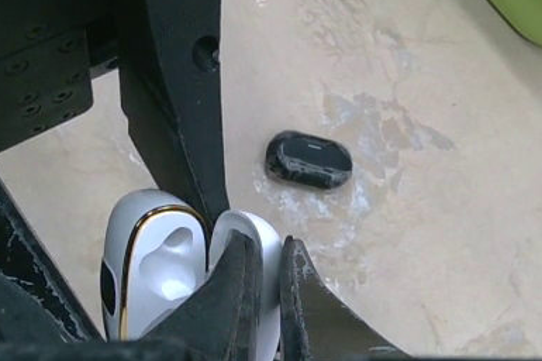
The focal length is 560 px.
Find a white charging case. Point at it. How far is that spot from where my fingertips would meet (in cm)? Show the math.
Where the fingertips would meet: at (269, 248), depth: about 14.9 cm
White charging case: at (155, 244), depth: about 14.0 cm
Forward = object depth - fingertip depth = 14.0 - 14.9 = -0.9 cm
Right of the fingertips: about -2.9 cm
Down from the fingertips: about -0.2 cm
Total distance = sqrt(forward^2 + right^2 + down^2) = sqrt((-0.9)^2 + (-2.9)^2 + (-0.2)^2) = 3.0 cm
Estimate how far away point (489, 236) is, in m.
0.450
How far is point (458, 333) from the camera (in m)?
0.426
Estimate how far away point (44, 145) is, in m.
0.408
